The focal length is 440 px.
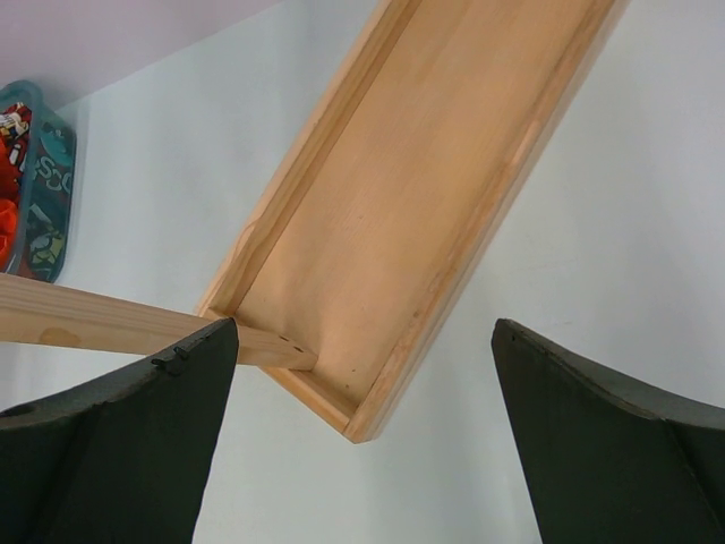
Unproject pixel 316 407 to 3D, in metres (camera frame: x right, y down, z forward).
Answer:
(-0.047, 0.122, 0.408)

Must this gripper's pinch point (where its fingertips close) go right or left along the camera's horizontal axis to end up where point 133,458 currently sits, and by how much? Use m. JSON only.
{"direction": "left", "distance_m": 0.044}

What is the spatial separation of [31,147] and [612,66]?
0.765 metres

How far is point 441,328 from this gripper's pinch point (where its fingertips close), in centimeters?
29.4

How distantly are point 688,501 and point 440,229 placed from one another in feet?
1.317

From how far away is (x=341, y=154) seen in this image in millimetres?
522

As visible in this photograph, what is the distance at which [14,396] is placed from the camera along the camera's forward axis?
0.640m

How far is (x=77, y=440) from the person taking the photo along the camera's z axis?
0.068m

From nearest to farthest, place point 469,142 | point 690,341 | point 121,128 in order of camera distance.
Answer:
point 690,341 → point 469,142 → point 121,128

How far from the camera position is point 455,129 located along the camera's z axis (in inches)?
18.72

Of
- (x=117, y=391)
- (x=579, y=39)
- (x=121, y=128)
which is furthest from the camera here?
(x=121, y=128)

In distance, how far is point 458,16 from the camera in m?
0.509

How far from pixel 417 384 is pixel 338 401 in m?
0.078

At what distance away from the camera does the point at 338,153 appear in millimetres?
524

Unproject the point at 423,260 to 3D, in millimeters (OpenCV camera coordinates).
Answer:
(57, -15, 453)

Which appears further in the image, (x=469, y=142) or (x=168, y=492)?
(x=469, y=142)

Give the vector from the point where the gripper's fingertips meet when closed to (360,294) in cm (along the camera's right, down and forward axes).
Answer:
(-0.6, 0.3, 32.0)

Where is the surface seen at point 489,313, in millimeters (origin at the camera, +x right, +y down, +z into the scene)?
(116, 36, 420)

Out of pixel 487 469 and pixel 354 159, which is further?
pixel 354 159

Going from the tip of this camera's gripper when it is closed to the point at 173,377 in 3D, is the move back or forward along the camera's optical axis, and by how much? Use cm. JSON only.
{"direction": "back", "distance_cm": 4.8}

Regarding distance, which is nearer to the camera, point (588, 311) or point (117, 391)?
point (117, 391)

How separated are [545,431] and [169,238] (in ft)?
1.939

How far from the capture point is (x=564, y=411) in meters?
0.096

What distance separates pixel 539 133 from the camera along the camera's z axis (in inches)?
15.77

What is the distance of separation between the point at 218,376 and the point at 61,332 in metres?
0.145

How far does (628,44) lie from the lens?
434 mm

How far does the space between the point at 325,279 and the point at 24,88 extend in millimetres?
595
